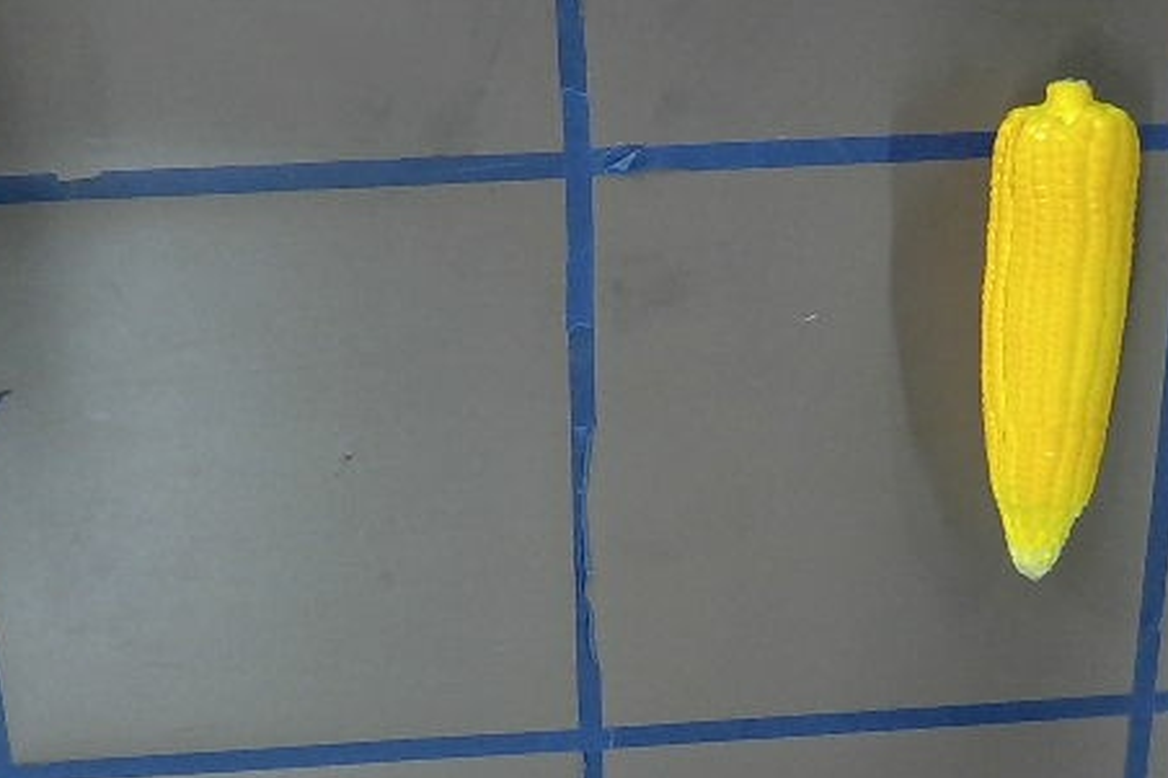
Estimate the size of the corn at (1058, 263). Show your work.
Real span ~ 18.9 cm
Opposite edges: (1034, 578), (1072, 80)
Apparent span = sqrt((1072 - 1034)**2 + (578 - 80)**2) = 499 px
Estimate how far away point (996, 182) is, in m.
0.434
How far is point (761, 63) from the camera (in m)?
0.441
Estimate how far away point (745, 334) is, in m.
0.466
